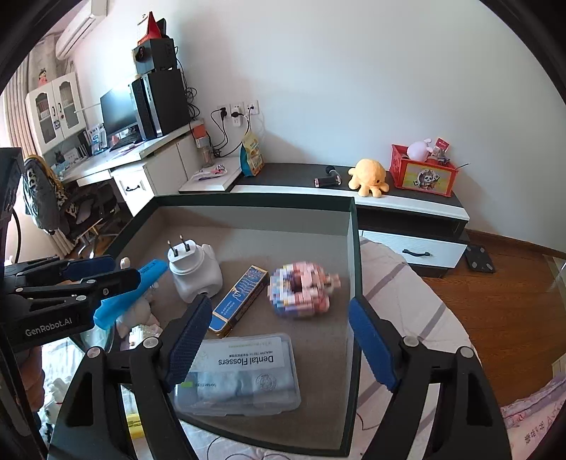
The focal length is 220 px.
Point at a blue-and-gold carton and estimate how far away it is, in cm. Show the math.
Position in the image: (237, 301)
Opposite edges: (228, 292), (247, 308)
Span in the image = sqrt((247 - 228)^2 + (308 - 292)^2) = 25 px
True span ≈ 2.3 cm
Distance from the camera = focal length * true span / span in the image = 220 * 2.3 / 25 = 20.2 cm
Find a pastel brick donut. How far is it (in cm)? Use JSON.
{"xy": [301, 294], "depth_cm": 17.8}
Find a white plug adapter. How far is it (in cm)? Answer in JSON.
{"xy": [195, 269], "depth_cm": 18.7}
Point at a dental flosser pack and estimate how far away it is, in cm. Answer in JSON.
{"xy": [241, 375], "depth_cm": 12.5}
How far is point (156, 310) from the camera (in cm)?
20.1
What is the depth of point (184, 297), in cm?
19.3
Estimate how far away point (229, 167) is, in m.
1.13
